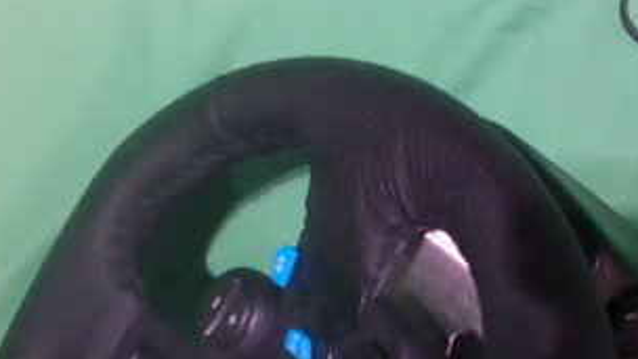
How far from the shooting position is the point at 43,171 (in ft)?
1.500

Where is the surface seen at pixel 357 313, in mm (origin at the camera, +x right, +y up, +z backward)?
(12, -42, -294)

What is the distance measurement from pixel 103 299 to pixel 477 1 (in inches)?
8.14

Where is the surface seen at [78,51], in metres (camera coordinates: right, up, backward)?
(-0.106, 0.057, -0.446)

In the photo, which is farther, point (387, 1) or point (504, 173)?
point (387, 1)

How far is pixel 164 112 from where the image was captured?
0.370 m

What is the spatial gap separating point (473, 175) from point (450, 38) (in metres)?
0.178

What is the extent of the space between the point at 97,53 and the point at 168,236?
0.334 ft

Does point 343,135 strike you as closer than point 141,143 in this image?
Yes

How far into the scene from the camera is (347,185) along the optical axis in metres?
0.303

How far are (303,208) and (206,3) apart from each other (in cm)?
10.2

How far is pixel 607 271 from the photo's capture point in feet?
1.088

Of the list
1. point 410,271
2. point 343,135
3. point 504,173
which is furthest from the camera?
point 343,135

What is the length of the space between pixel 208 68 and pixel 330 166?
0.152 metres

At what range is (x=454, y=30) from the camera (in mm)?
433

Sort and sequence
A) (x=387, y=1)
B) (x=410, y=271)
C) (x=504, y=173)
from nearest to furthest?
(x=504, y=173)
(x=410, y=271)
(x=387, y=1)

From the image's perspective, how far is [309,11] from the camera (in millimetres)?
436

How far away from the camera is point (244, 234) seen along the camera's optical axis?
1.499 ft

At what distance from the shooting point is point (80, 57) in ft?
1.466

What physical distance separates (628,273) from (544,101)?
0.123m

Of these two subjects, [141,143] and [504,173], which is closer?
[504,173]

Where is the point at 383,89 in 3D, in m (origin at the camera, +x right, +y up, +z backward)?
(0.020, 0.028, -0.299)

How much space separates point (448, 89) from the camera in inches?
17.25
